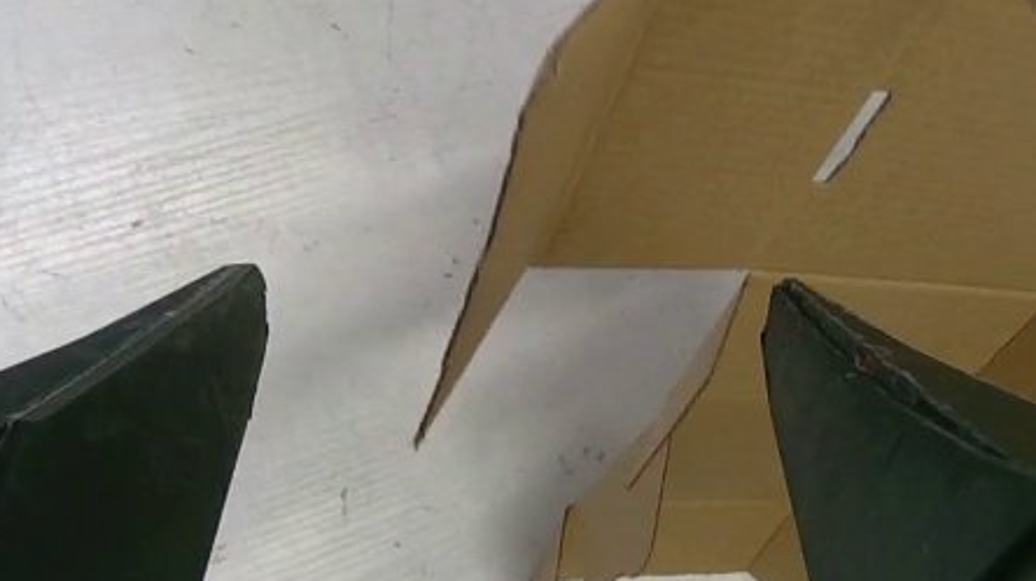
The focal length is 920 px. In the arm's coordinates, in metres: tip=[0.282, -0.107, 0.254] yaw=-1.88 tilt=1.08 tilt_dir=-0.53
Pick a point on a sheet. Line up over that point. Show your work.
Sheet: pixel (897, 110)
Where the gripper would land: (310, 314)
Error right in the image ~ 0.095 m
Error up in the image ~ 0.044 m
Image right, in the arm's axes = (cos(yaw), sin(yaw)) = (cos(-1.88), sin(-1.88)) = (-0.304, -0.953)
Image up, in the arm's axes = (-sin(yaw), cos(yaw)) = (0.953, -0.304)
Move = error right * image right + error up * image up = 0.095 * (-0.304, -0.953) + 0.044 * (0.953, -0.304) = (0.013, -0.104) m
New position = tip + move = (0.282, -0.107) + (0.013, -0.104) = (0.295, -0.211) m
Length of the move = sqrt(0.013**2 + (-0.104)**2) = 0.105 m
Lined up to begin with (within 0.02 m)? 0.105 >= 0.02, so no
